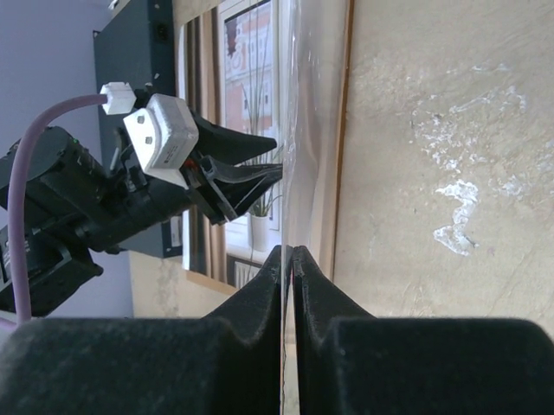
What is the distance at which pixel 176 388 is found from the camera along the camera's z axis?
3.1 centimetres

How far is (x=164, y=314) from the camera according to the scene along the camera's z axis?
74.5 cm

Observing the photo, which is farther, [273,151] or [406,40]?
[273,151]

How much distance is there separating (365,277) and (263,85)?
261mm

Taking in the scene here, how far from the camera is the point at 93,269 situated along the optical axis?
348 mm

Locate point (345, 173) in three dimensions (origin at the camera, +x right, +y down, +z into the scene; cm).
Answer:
(7.0, -3.5, 38.1)

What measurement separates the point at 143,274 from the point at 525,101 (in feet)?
2.484

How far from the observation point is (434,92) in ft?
1.001

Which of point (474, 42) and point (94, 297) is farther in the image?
point (94, 297)

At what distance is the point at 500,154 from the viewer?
27.0 centimetres

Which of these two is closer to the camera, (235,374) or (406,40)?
(235,374)

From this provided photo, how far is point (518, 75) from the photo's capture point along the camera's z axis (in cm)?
25.8

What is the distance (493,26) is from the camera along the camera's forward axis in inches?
10.55

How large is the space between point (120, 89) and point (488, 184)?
27.9 centimetres

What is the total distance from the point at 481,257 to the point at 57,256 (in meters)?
0.350

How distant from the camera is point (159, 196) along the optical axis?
34.4cm

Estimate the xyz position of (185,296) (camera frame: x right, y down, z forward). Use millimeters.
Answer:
(-160, 158, 668)

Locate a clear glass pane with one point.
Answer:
(288, 130)
